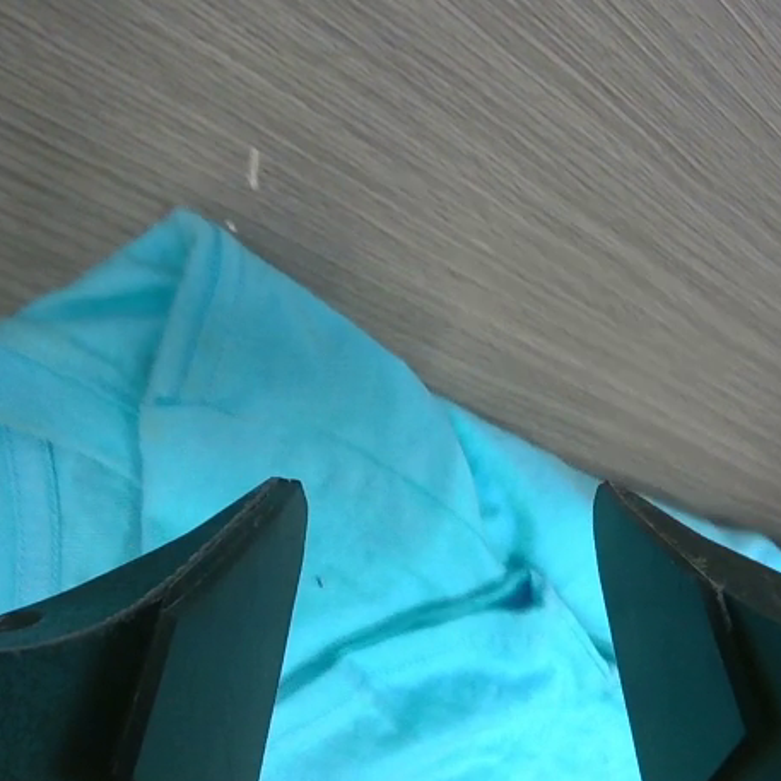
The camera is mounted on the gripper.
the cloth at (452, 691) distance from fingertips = 105 mm
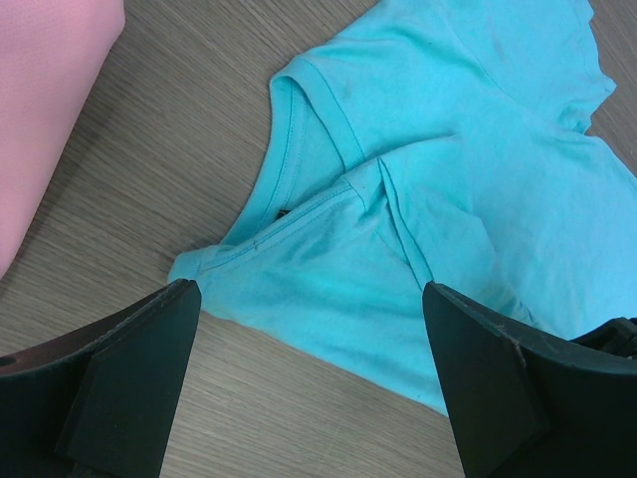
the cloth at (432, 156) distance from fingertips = 180 mm
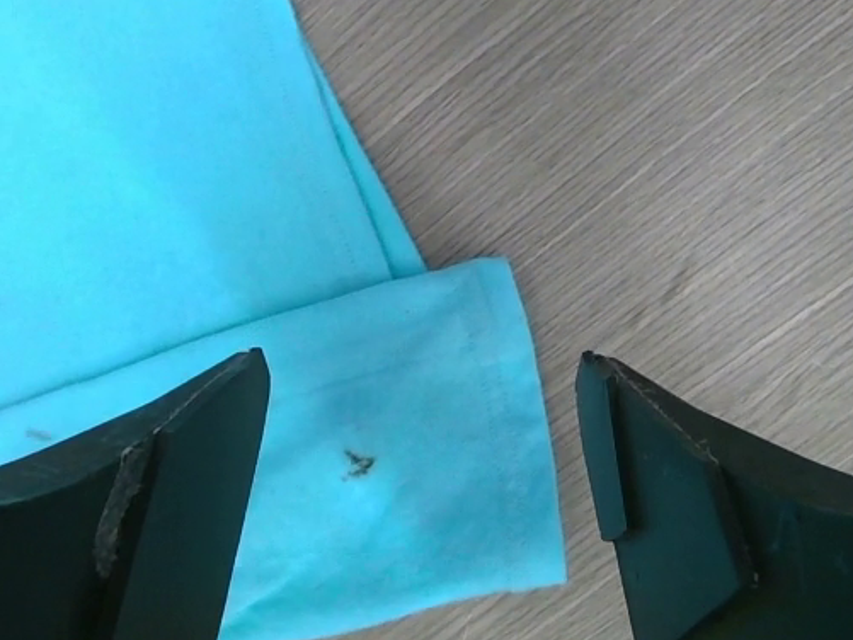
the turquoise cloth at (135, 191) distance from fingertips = 148 mm
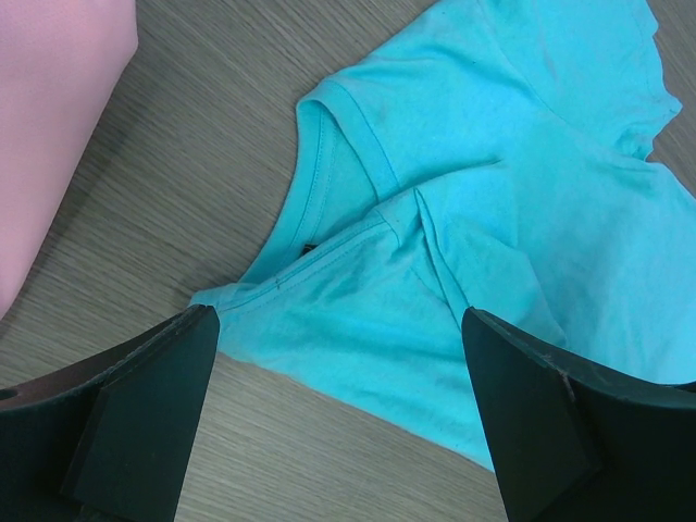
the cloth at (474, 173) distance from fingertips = 177 mm
